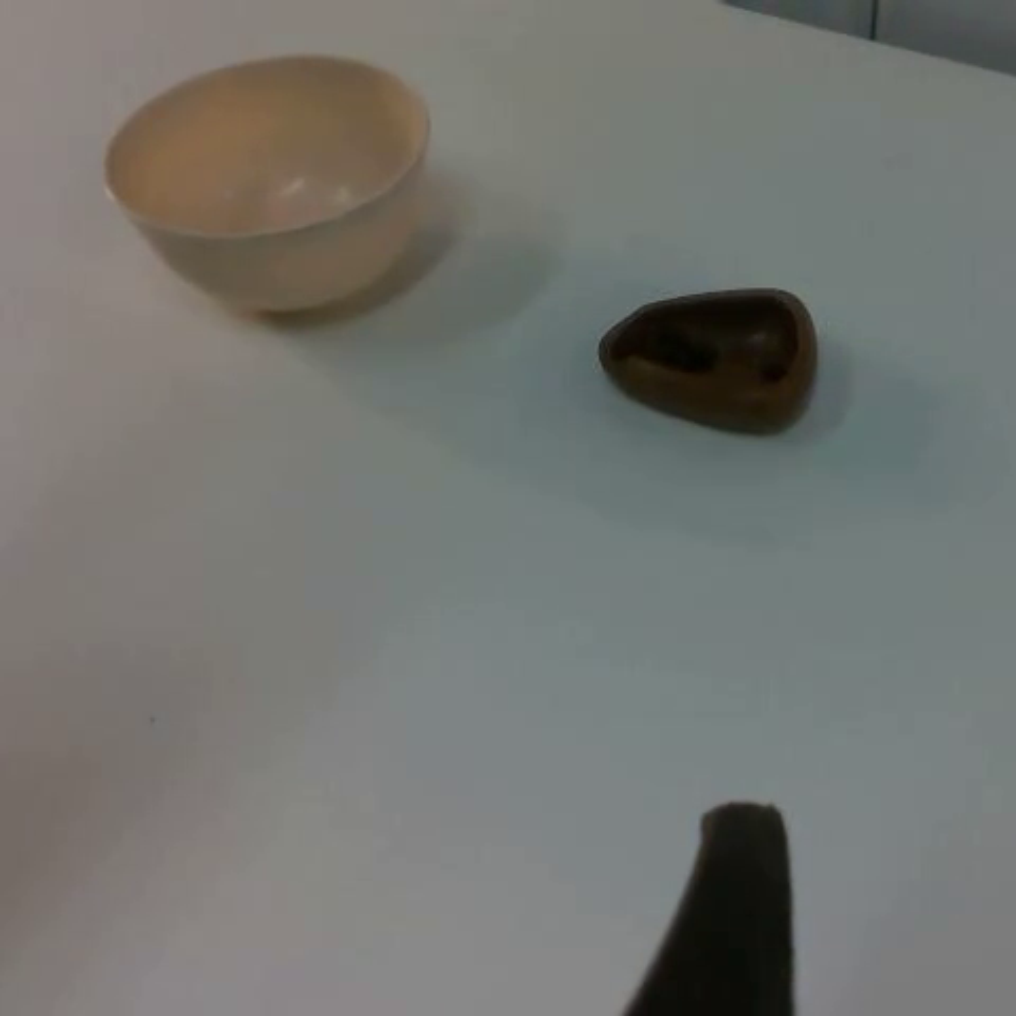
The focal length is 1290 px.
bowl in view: Yes.
